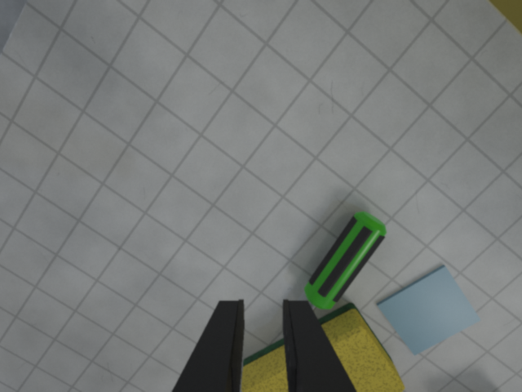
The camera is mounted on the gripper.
<question>The tile seen at <428, 310> farther than the screwdriver seen at <344, 260> by?
a: 89 millimetres
b: 32 millimetres
c: 19 millimetres
d: 53 millimetres</question>
<answer>b</answer>
<question>From the screwdriver seen at <344, 260>, how far is pixel <230, 163>?
a: 154 millimetres
b: 50 millimetres
c: 88 millimetres
d: 28 millimetres</question>
<answer>c</answer>
<question>Find the depth of the sponge seen at <348, 346>.
a: 347 millimetres
b: 207 millimetres</question>
<answer>b</answer>
<question>Estimate how far the sponge seen at <348, 346> lies from the tile seen at <428, 310> in the physical scene.
a: 65 millimetres
b: 93 millimetres</question>
<answer>a</answer>
<question>How far does the camera sit from pixel <427, 155>?
a: 93 millimetres
b: 44 millimetres
c: 199 millimetres</question>
<answer>c</answer>
<question>need distance pixel <165, 268> to pixel <260, 214>
a: 52 millimetres
b: 74 millimetres</question>
<answer>b</answer>
<question>Find the distance between pixel <342, 152> and the camera.
a: 281 millimetres
b: 199 millimetres</question>
<answer>b</answer>
